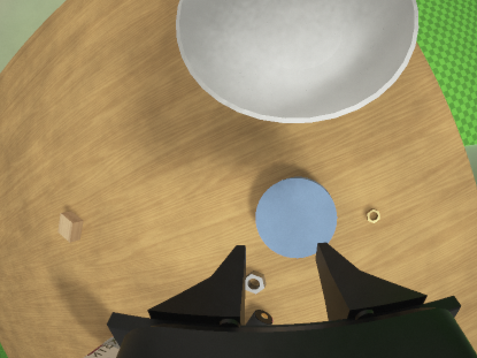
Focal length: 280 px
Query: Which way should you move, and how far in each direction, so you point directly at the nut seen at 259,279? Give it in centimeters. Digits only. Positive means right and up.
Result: [-0.8, -8.5]
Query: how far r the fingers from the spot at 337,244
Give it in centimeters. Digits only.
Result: 11.0
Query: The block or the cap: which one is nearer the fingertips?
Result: cap
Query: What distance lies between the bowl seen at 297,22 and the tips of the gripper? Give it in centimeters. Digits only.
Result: 18.1
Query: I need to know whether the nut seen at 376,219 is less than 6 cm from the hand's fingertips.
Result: No
